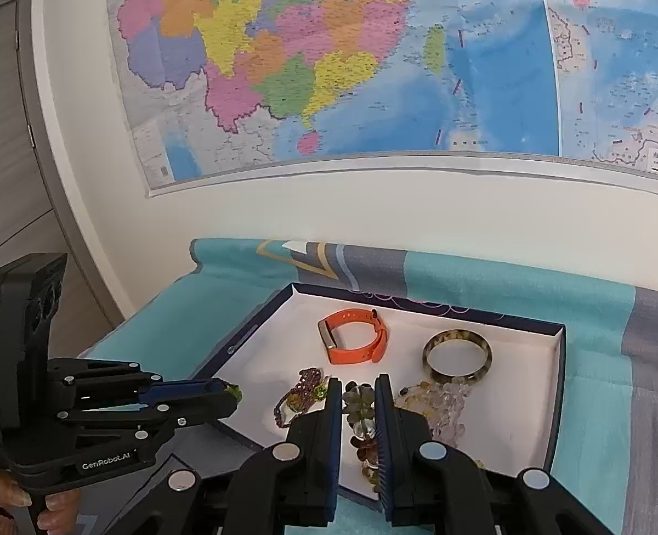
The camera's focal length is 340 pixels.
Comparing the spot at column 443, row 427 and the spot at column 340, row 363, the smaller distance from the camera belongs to the spot at column 443, row 427.
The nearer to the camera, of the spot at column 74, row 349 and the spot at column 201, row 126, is the spot at column 201, row 126.
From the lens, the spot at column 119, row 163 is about 29.1 in away.
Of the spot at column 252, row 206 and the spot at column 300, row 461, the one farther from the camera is the spot at column 252, row 206.
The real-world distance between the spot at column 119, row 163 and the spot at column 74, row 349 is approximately 36.8 in.
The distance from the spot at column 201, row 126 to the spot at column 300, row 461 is 21.0 in.
